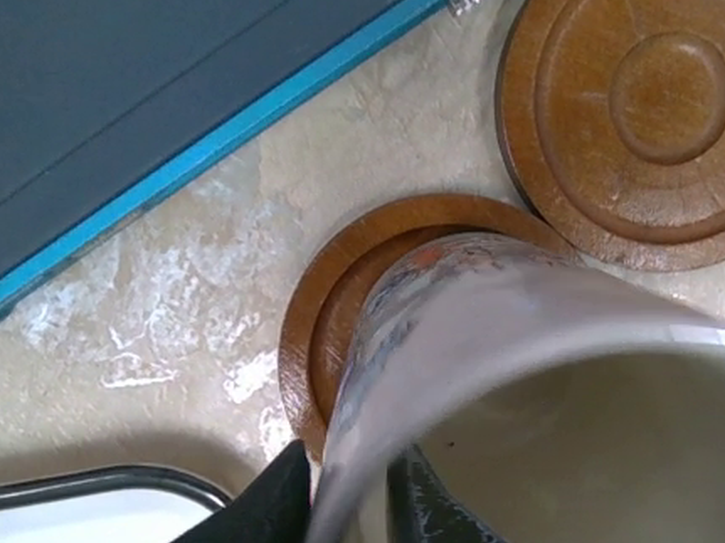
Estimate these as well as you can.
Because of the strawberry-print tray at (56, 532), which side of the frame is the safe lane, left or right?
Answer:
right
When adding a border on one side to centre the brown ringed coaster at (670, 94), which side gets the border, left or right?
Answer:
right
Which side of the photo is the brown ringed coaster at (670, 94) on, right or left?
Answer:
right
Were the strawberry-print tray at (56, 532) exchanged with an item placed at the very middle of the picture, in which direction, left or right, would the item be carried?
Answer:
left
